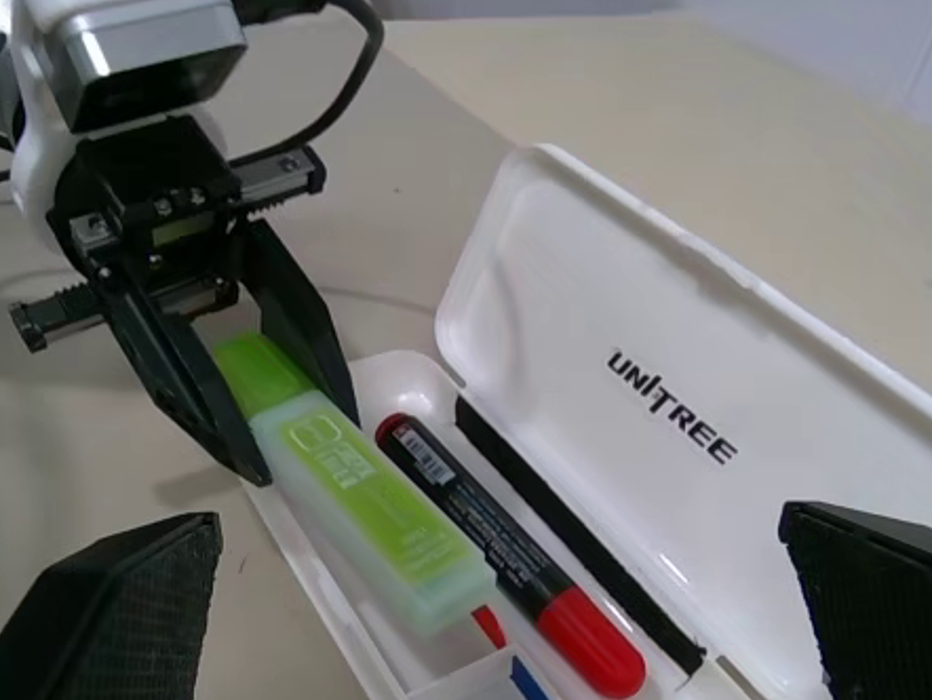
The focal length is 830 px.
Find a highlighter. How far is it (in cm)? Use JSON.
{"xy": [355, 494], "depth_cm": 22.0}
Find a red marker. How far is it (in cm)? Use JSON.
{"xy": [500, 545], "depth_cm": 25.0}
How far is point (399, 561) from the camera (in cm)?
20.5
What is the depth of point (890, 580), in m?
0.079
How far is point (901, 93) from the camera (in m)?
0.703
